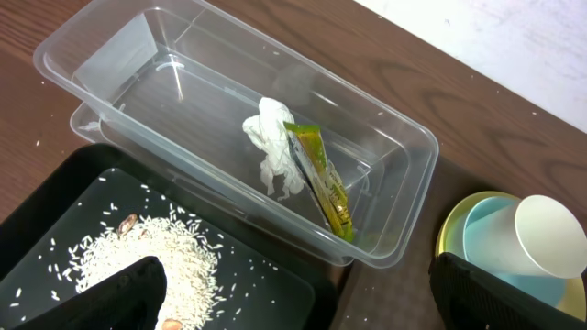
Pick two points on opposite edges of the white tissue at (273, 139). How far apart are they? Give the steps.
Actual span ≈ 10.3 cm
Opposite edges: (260, 102), (293, 194)
Span in the image = √((293 − 260)² + (194 − 102)²) = 98 px
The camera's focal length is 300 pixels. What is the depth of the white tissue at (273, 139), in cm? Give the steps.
Distance from the camera = focal length × actual span ÷ span in the image = 300 × 10.3 ÷ 98 = 31.5 cm
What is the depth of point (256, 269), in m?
0.295
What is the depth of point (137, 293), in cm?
8.2
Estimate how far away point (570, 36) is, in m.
0.380
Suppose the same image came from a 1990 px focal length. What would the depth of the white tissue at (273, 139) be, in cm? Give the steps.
Distance from the camera = focal length × actual span ÷ span in the image = 1990 × 10.3 ÷ 98 = 209.2 cm
